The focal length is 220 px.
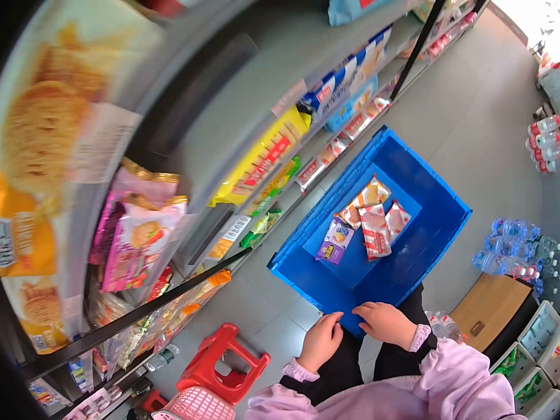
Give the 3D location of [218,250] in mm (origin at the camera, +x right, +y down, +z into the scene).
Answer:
(-189, 124, 636)

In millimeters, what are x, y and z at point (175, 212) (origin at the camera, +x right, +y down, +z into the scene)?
(-135, 4, 256)

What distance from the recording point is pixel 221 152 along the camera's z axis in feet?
0.81

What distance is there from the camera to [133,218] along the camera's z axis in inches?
7.79

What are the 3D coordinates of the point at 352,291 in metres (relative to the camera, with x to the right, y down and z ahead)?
(0.333, 0.388, 0.922)

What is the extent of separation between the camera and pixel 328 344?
1.112 feet

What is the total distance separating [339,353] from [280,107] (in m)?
0.66

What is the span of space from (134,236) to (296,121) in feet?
0.98

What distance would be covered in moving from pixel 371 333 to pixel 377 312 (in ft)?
0.15

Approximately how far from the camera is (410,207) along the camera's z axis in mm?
849

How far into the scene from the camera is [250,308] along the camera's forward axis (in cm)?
103.8

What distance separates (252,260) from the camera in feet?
3.35

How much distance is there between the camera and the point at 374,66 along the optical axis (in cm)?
34.6

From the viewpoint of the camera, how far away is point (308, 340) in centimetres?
34.8

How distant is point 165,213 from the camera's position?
24.2 centimetres
